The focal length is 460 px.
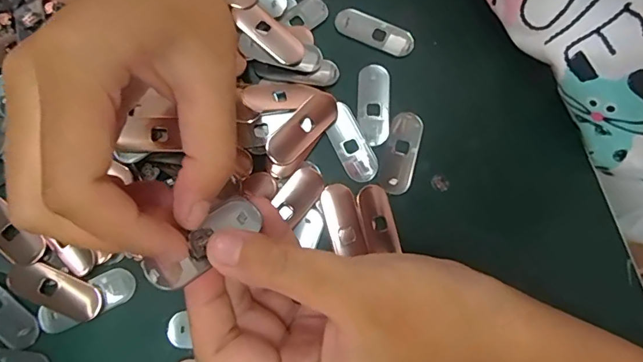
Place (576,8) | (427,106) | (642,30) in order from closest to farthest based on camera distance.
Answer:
(642,30)
(576,8)
(427,106)

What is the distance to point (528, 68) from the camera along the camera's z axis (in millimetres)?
281

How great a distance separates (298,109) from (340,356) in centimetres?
14.3

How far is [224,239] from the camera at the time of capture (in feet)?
0.543

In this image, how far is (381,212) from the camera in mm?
256

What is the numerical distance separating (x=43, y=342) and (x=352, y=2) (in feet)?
0.852

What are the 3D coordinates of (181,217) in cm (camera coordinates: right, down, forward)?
(-5.0, 1.3, 16.1)

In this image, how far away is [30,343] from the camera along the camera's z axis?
230 mm

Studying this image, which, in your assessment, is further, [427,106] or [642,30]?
[427,106]

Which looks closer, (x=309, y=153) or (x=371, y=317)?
(x=371, y=317)

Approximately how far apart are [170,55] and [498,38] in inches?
8.35

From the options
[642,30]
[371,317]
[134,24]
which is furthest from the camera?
[642,30]

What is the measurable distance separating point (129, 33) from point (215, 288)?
0.306ft

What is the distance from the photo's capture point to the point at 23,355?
228 millimetres

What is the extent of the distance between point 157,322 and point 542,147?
26.1cm

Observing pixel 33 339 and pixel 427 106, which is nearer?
pixel 33 339

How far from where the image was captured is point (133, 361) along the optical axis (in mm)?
233

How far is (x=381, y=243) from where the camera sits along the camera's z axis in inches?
9.82

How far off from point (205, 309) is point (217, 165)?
53 mm

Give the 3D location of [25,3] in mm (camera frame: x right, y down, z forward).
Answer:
(-178, -107, 268)

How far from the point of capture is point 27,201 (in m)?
0.141

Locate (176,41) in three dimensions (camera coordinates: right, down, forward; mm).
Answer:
(-49, -47, 152)

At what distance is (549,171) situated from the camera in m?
0.322
